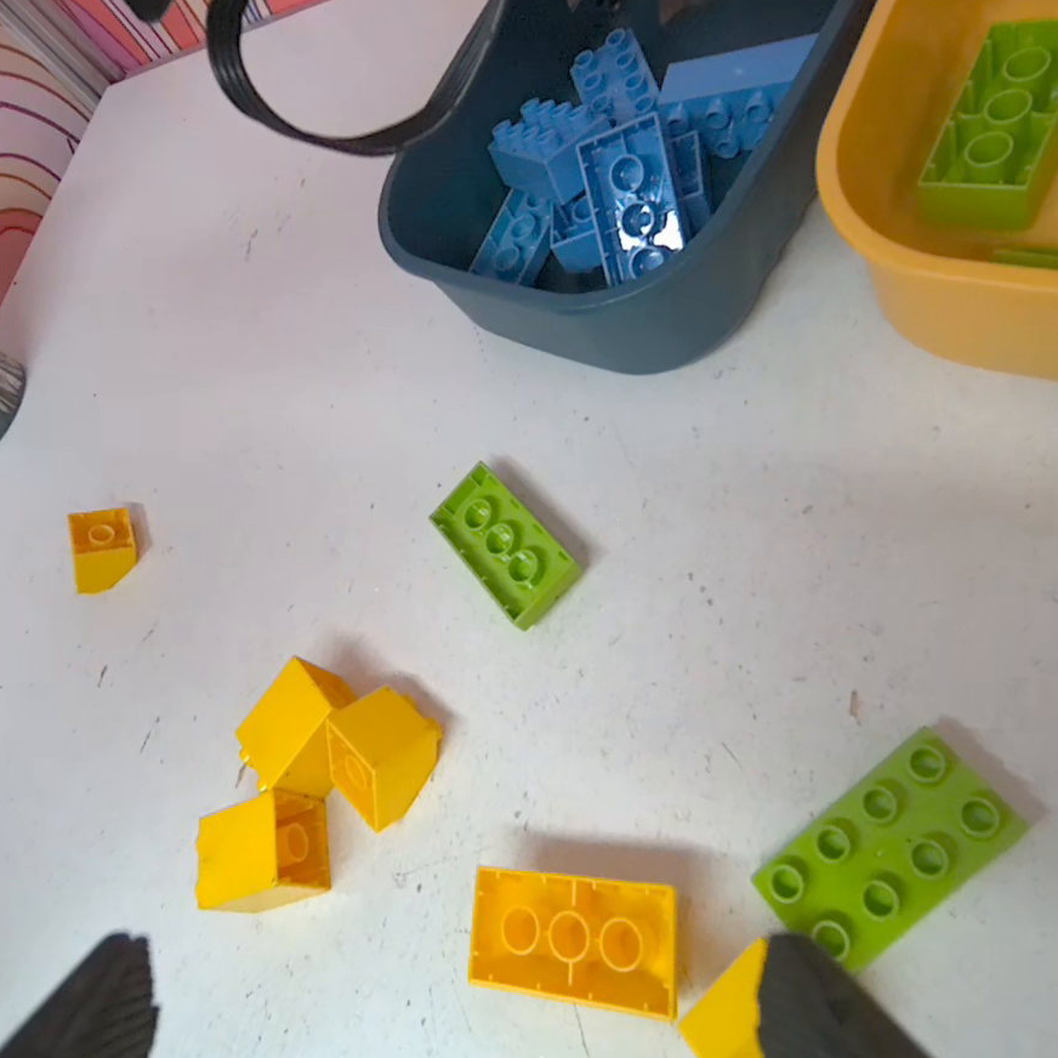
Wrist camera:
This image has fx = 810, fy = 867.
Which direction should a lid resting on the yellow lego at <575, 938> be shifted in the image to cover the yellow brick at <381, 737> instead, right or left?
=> left
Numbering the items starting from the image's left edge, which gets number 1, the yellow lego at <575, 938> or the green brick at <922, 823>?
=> the yellow lego
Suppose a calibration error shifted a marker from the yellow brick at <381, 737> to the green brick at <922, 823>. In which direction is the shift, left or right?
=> right
